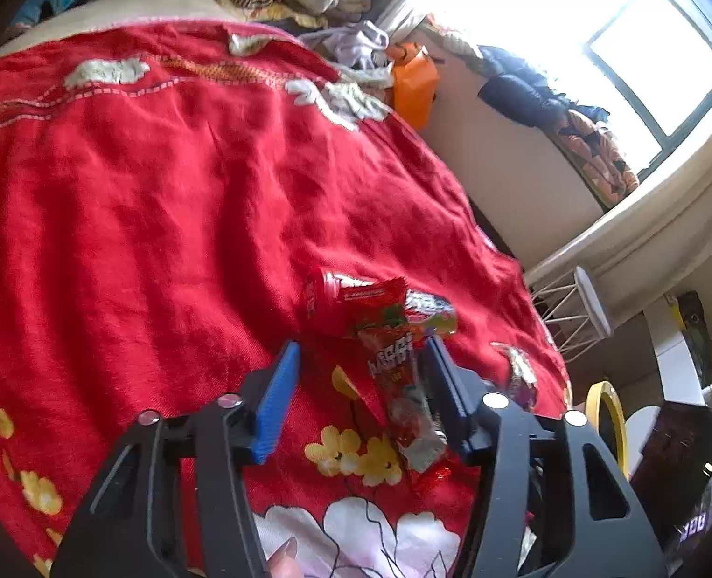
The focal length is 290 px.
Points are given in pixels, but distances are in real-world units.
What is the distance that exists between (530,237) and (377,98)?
38.52 inches

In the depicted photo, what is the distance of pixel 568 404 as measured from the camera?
9.67 inches

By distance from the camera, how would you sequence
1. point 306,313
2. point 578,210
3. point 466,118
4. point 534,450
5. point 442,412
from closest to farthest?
point 534,450, point 442,412, point 306,313, point 578,210, point 466,118

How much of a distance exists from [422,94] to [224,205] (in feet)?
4.22

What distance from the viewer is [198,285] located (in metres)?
0.11

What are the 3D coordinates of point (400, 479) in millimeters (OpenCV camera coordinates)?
(21, 91, 114)

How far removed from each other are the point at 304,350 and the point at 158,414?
0.07 meters

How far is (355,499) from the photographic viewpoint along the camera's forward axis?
103mm

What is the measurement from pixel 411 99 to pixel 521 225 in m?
0.81

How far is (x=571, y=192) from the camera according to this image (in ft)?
3.24

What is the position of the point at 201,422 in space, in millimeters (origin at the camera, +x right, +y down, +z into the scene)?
(-43, 38, 66)

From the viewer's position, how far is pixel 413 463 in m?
0.12

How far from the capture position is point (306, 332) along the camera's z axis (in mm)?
128

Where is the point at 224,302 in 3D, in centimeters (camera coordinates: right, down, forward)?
(-5.8, 0.6, 11.8)

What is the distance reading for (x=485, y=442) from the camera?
0.06m

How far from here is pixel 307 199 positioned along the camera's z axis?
0.18 metres

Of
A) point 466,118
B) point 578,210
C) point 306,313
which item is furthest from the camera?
point 466,118

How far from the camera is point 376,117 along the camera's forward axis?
12.05 inches

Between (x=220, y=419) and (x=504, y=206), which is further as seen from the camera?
(x=504, y=206)

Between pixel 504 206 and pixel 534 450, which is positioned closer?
pixel 534 450

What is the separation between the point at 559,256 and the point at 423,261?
1070mm

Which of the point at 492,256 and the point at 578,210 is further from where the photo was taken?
the point at 578,210

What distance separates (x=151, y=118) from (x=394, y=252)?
20.8 centimetres
